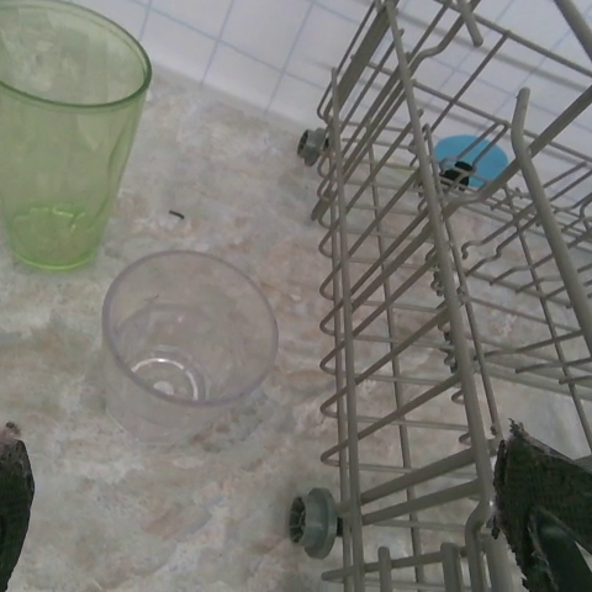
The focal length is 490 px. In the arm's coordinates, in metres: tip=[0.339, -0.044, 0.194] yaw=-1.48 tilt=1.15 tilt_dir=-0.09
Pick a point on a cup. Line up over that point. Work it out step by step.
Cup: pixel (188, 323)
Where the gripper would land: (125, 575)
Error right in the image ≈ 0.012 m
Error up in the image ≈ 0.133 m
Image right, in the arm's axes = (cos(yaw), sin(yaw)) = (cos(-1.48), sin(-1.48)) = (0.091, -0.996)
Image up, in the arm's axes = (-sin(yaw), cos(yaw)) = (0.996, 0.091)
Move = error right × image right + error up × image up = 0.012 × (0.091, -0.996) + 0.133 × (0.996, 0.091) = (0.134, 0.000) m
New position = tip + move = (0.339, -0.044) + (0.134, 0.000) = (0.473, -0.044) m
Length of the move = √(0.134² + 0.000²) = 0.134 m
Lined up before the move (within 0.02 m)? 0.134 ≥ 0.02, so no
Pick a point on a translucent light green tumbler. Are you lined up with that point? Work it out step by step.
Translucent light green tumbler: pixel (58, 79)
Where the gripper would land: (125, 575)
Error right in the image ≈ -0.088 m
Error up in the image ≈ 0.224 m
Image right, in the arm's axes = (cos(yaw), sin(yaw)) = (cos(-1.48), sin(-1.48)) = (0.091, -0.996)
Image up, in the arm's axes = (-sin(yaw), cos(yaw)) = (0.996, 0.091)
Move = error right × image right + error up × image up = -0.088 × (0.091, -0.996) + 0.224 × (0.996, 0.091) = (0.215, 0.108) m
New position = tip + move = (0.339, -0.044) + (0.215, 0.108) = (0.554, 0.064) m
Length of the move = √(0.215² + 0.108²) = 0.241 m
Lined up (within 0.02 m)? 0.241 ≥ 0.02, so no
